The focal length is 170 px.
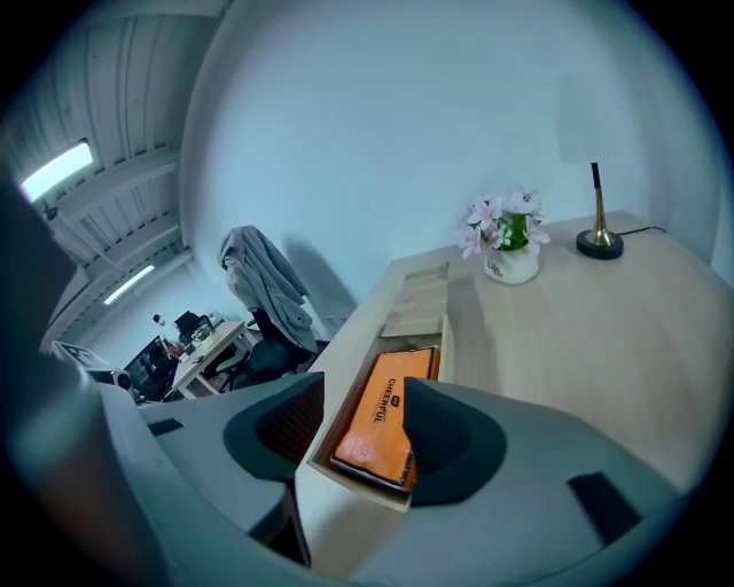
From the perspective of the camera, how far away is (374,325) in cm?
44.4

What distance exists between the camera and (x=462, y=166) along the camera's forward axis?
1.528 feet

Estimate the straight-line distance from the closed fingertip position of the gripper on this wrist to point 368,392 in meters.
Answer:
0.110

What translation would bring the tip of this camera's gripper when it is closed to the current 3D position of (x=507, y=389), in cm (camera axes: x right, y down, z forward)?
(19.9, 7.8, 6.7)

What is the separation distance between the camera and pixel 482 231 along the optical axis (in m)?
0.273

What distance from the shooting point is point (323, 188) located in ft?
2.522

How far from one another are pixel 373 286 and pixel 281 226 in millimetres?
732

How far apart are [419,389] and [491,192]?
26.70 inches

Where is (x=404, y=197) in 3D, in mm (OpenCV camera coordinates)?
(159, -372, 627)

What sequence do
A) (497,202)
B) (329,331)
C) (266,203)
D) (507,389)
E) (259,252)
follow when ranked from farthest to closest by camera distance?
1. (329,331)
2. (266,203)
3. (259,252)
4. (497,202)
5. (507,389)

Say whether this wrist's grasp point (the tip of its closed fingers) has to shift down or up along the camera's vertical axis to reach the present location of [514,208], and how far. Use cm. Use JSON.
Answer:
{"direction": "up", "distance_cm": 20.2}

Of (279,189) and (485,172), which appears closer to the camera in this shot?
(485,172)

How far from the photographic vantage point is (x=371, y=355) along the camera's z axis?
0.249 m

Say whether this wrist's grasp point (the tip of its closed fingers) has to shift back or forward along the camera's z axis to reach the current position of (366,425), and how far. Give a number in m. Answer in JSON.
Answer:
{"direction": "forward", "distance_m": 0.048}

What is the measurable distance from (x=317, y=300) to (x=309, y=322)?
0.392 meters

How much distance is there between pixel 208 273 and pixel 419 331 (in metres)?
3.614

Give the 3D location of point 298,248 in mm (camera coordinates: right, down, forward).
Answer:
(-434, -287, 1091)

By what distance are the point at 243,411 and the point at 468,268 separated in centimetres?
53.7

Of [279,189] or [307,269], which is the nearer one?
[279,189]

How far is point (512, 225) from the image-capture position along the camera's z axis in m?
0.241

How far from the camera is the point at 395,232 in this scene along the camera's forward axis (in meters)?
0.730

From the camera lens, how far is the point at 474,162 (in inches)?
17.27

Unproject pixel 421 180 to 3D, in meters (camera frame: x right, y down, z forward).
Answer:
(0.213, -0.411, 0.560)

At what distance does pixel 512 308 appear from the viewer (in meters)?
0.268

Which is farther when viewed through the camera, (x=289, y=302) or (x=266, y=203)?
(x=266, y=203)

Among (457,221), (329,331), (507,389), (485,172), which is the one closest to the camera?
(507,389)

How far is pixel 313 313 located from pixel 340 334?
3.383 feet
